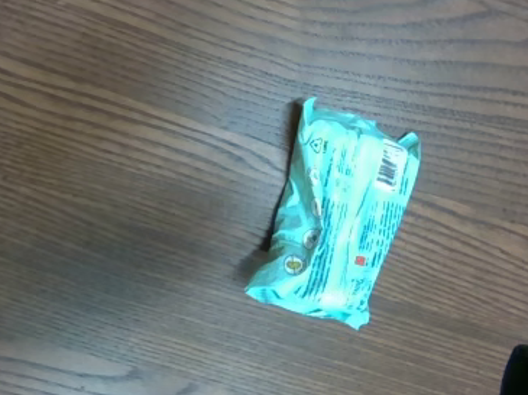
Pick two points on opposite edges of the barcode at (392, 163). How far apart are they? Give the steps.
Physical size ≈ 2.6 cm
Edge pixels: (387, 189), (396, 145)
Apparent size = √((396 − 387)² + (189 − 145)²) = 45 px
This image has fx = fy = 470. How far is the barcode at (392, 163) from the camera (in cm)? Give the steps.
Distance from the camera = focal length × physical size / apparent size = 470 × 2.6 / 45 = 27.2 cm
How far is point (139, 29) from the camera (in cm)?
27.3
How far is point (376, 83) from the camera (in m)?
0.29
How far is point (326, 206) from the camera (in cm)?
26.8
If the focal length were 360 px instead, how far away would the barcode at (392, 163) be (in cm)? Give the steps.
Distance from the camera = focal length × physical size / apparent size = 360 × 2.6 / 45 = 20.8 cm
